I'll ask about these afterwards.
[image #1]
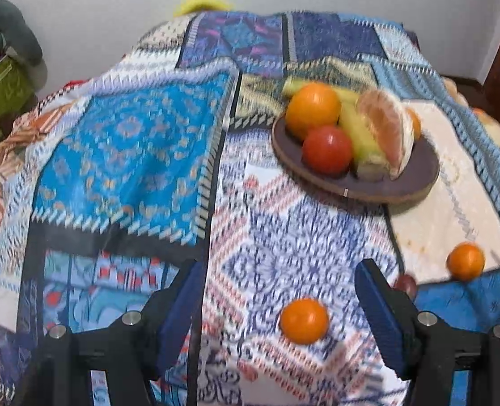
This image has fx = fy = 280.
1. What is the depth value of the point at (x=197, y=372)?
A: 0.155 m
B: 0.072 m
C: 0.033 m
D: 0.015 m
A
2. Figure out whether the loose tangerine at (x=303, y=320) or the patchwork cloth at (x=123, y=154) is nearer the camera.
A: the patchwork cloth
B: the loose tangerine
B
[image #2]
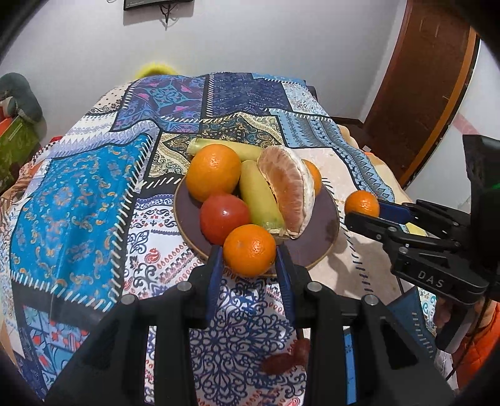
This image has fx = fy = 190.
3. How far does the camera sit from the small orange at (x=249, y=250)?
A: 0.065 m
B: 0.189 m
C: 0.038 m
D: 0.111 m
D
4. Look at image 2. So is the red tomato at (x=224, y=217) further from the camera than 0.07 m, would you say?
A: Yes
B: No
A
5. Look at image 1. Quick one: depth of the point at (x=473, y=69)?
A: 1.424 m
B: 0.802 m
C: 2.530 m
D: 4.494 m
A
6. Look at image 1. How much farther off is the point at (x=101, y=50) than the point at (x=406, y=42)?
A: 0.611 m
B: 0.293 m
A
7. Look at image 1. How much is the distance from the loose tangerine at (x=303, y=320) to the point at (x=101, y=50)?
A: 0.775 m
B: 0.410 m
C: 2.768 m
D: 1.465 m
D
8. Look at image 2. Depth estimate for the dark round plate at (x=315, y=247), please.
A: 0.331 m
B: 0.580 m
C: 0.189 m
C
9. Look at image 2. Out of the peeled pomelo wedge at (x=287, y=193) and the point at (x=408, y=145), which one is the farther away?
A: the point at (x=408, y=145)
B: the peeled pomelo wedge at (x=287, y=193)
A
